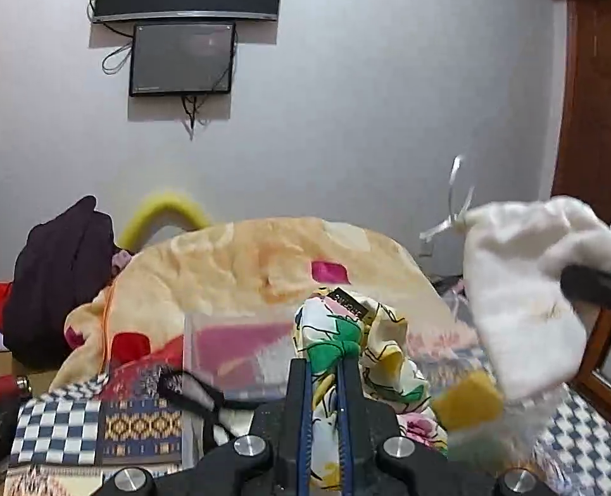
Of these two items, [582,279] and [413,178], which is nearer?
[582,279]

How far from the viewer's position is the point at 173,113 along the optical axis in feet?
4.67

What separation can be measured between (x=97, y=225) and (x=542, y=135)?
2.37 meters

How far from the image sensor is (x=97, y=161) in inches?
54.57

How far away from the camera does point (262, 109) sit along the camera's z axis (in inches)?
60.02

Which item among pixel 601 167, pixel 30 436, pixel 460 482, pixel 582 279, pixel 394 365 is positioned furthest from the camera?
pixel 601 167

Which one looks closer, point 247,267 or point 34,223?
point 247,267

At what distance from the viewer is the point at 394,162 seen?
1781 mm

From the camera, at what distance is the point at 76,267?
0.75 m

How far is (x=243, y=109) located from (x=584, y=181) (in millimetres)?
1889

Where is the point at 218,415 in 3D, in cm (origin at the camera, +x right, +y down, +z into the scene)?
(-5.4, 10.0, 21.6)

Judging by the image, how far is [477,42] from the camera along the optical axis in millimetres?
1688

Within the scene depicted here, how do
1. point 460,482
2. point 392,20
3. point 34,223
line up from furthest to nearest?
point 392,20
point 34,223
point 460,482

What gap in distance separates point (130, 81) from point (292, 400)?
150.6 cm

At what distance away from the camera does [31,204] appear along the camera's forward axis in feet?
4.37

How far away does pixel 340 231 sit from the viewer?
0.96m

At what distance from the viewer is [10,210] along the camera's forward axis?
1.30 meters

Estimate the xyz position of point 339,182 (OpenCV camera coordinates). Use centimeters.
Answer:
(15.2, -29.5, 173.2)

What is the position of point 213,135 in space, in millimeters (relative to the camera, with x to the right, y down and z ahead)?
(-373, -457, 1506)

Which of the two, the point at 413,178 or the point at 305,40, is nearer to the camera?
the point at 305,40

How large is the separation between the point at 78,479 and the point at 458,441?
26.5 cm

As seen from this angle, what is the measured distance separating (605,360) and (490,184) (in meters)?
1.17

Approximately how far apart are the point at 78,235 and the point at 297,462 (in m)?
0.93
